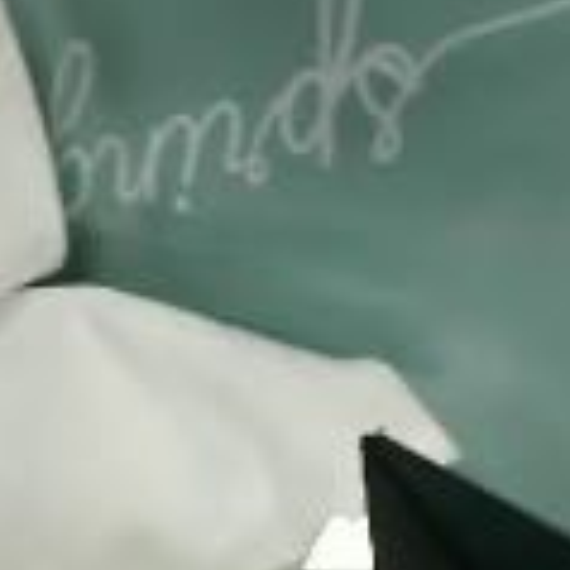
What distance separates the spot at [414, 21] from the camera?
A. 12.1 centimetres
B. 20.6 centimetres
B
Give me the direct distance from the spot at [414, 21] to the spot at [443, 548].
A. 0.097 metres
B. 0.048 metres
A
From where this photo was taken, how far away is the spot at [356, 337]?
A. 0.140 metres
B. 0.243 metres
B
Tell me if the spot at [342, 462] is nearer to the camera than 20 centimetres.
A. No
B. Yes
A
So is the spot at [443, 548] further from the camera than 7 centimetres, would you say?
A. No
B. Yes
B
